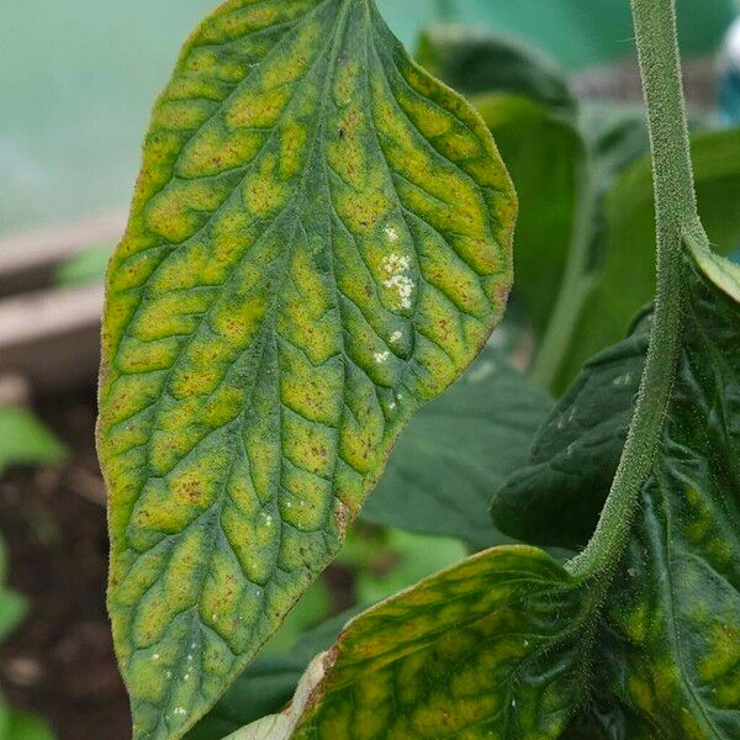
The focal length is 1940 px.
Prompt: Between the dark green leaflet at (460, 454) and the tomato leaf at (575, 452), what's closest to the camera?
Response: The tomato leaf

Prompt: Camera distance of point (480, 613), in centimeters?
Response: 28.6cm

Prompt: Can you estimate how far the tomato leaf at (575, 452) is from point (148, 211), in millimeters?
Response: 83mm

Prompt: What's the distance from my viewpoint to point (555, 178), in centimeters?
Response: 51.8cm

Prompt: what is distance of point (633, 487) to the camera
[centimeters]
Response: 29.5cm

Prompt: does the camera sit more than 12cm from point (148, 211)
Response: Yep

